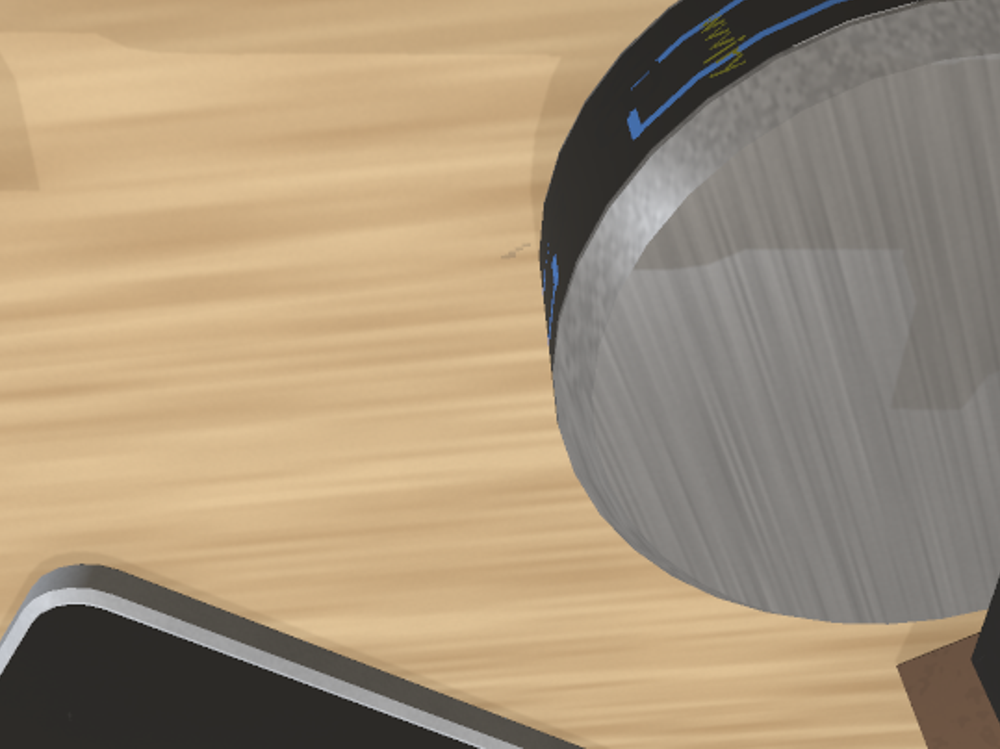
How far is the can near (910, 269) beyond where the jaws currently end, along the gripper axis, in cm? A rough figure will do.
3 cm
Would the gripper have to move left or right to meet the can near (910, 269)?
Right
